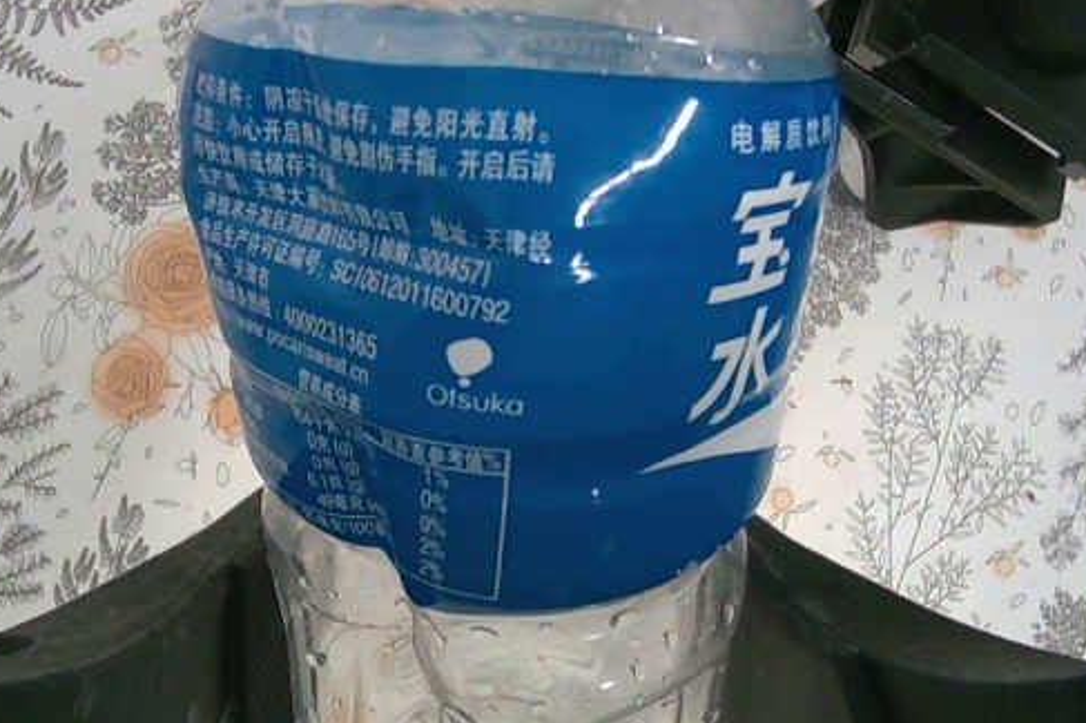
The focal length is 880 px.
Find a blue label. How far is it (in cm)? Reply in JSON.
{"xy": [509, 288], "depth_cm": 6.5}
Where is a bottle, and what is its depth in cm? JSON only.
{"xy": [509, 110], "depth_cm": 6.2}
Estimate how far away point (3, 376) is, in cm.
31.3
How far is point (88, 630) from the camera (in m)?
0.080
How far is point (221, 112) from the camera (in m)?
0.074
